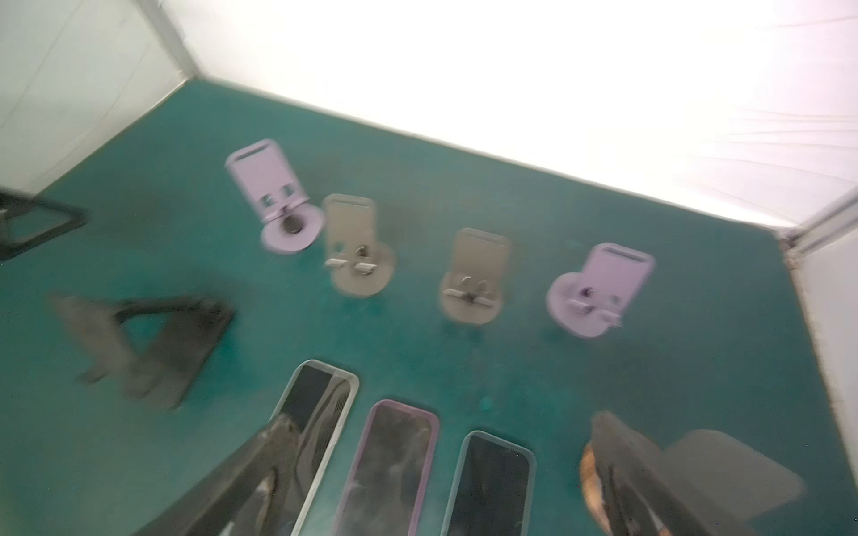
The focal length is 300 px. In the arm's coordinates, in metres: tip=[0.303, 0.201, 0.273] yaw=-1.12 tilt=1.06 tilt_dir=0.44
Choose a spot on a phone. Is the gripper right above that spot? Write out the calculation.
Phone: at (385, 484)
Going straight down, the gripper lands at: (434, 461)
Gap right in the image: about -0.048 m
Gap up in the image: about -0.019 m
Image right, in the arm's axes = (cos(yaw), sin(yaw)) = (cos(-1.12), sin(-1.12)) = (0.436, -0.900)
Image up, in the arm's axes = (-sin(yaw), cos(yaw)) = (0.900, 0.436)
Move = gap right * image right + gap up * image up = -0.048 * (0.436, -0.900) + (-0.019) * (0.900, 0.436) = (-0.038, 0.035) m
Target = tip + move = (0.303, 0.201) + (-0.038, 0.035) = (0.265, 0.236) m
Distance to move = sqrt((-0.038)^2 + 0.035^2) = 0.052 m
Lined up (within 0.02 m)? 0.052 >= 0.02, so no
